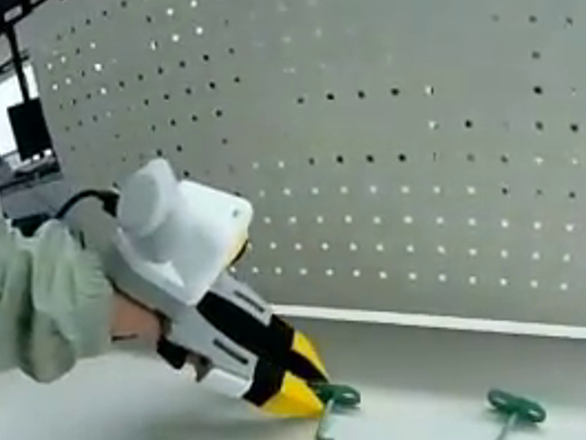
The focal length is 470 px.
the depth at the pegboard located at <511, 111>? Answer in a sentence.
The pegboard located at <511, 111> sits about 0.301 m away.
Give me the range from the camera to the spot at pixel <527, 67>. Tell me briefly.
Maybe 0.284 m.
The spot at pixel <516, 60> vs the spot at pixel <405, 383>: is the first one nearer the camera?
Yep.
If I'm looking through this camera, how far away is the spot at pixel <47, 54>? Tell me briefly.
0.454 m.
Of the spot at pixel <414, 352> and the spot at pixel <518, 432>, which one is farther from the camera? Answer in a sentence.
The spot at pixel <414, 352> lies farther out.
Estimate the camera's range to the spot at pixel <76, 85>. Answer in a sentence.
Its depth is about 0.454 m.
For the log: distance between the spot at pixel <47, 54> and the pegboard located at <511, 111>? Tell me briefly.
Estimated: 0.464 m.
